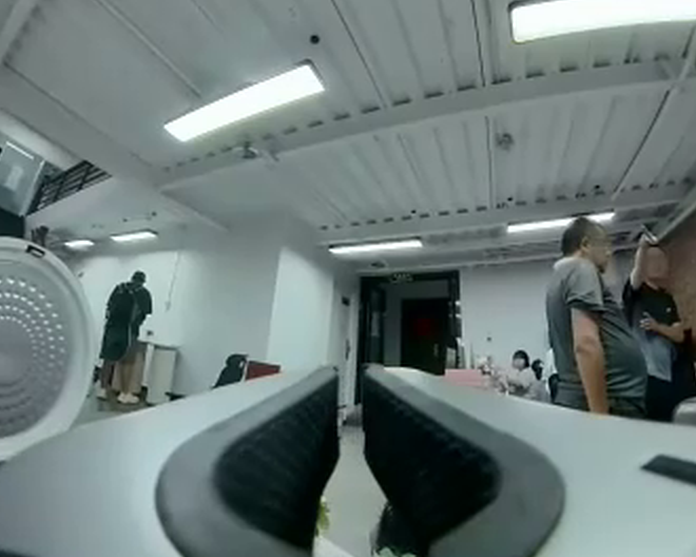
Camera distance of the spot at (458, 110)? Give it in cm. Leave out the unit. 181.2
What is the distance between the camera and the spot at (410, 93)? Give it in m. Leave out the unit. 1.909
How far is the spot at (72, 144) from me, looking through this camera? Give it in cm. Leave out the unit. 219.1
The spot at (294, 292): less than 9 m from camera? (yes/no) yes
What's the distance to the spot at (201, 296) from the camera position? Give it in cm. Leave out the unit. 388.1
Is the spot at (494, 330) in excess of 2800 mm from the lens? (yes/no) yes
